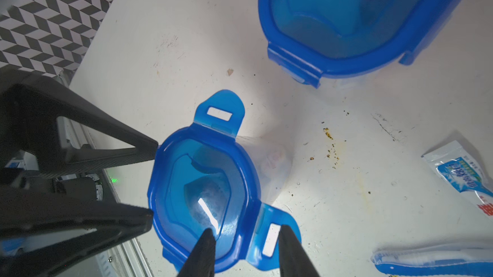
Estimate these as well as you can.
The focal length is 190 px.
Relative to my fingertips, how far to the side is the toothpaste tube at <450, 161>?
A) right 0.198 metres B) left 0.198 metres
A) right 0.198 metres
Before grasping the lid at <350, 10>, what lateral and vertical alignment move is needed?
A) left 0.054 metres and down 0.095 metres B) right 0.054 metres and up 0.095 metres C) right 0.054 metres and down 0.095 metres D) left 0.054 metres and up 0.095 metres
B) right 0.054 metres and up 0.095 metres
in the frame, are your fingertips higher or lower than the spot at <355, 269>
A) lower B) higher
B) higher
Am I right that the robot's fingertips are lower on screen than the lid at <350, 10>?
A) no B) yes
B) yes
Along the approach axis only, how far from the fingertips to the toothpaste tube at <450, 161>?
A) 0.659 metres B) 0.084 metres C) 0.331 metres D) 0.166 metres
B) 0.084 metres
